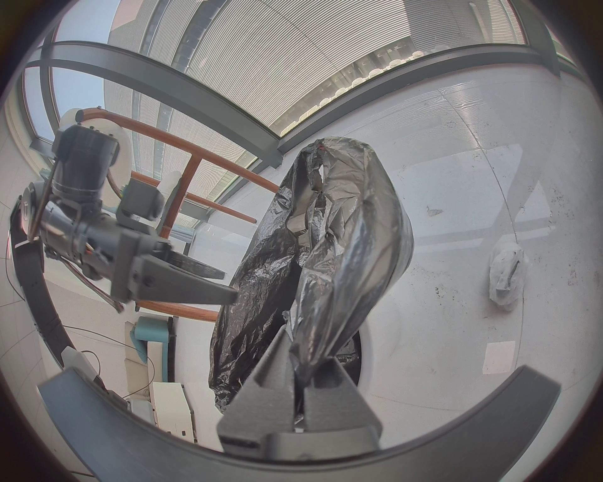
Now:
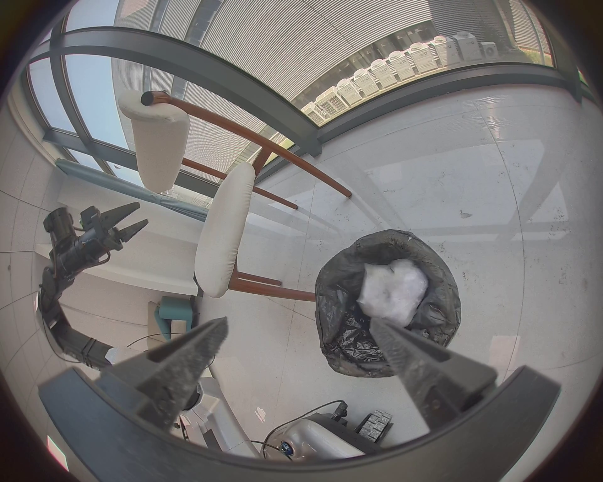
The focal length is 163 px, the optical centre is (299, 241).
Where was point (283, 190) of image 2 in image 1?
[245, 206]
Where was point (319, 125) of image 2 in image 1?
[281, 135]
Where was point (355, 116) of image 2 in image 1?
[317, 119]
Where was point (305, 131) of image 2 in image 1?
[263, 141]
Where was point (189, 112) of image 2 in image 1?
[125, 125]
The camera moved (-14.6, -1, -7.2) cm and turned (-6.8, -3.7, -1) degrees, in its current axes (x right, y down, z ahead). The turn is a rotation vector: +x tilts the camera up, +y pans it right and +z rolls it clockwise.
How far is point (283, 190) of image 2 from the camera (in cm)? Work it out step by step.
In image 1: (245, 206)
Lens distortion: small
With the camera's turn undone = (245, 206) rotated by (6.8, 3.7, 1) degrees = (256, 185)
Parallax in x = 256 - 283 = -27 px
Pixels from centre = 256 - 299 = -43 px
Depth = (focal length * move right - pixels from centre * move ahead) / parallax = (163 * (-14.6) - (-43) * (-7.2)) / (-27) = (-2379.8 - 309.6) / (-27) = -2689.4 / (-27) = 99.6 cm
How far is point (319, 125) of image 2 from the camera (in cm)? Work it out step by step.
In image 1: (281, 135)
Lens distortion: too large to triangulate
Depth by eye: about 75.4 cm
